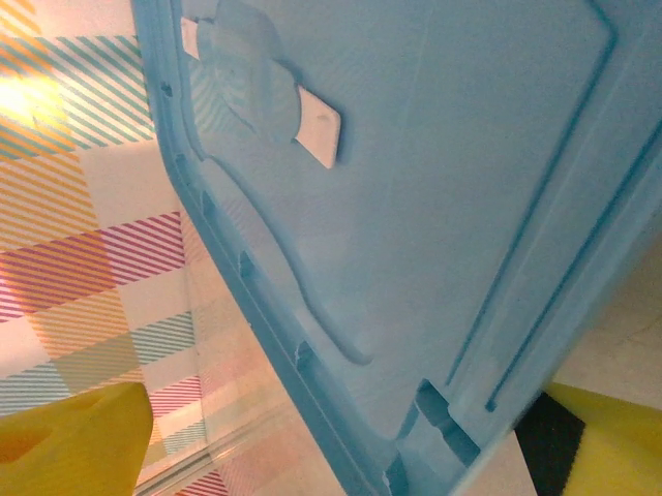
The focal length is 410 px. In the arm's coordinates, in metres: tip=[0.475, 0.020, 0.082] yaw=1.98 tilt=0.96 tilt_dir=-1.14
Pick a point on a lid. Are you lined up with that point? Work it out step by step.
Lid: at (415, 257)
Where the gripper would land if it went straight down: (474, 322)
Gap right in the image ≈ -0.028 m
Gap up in the image ≈ 0.008 m
Image right, in the arm's axes = (cos(yaw), sin(yaw)) = (cos(1.98), sin(1.98)) = (-0.398, 0.917)
Image up, in the arm's axes = (-sin(yaw), cos(yaw)) = (-0.917, -0.398)
Move = gap right * image right + gap up * image up = -0.028 * (-0.398, 0.917) + 0.008 * (-0.917, -0.398) = (0.004, -0.029) m
New position = tip + move = (0.475, 0.020) + (0.004, -0.029) = (0.479, -0.009) m
Distance to move = sqrt(0.004^2 + (-0.029)^2) = 0.029 m
Lined up (within 0.02 m)? 0.029 >= 0.02, so no
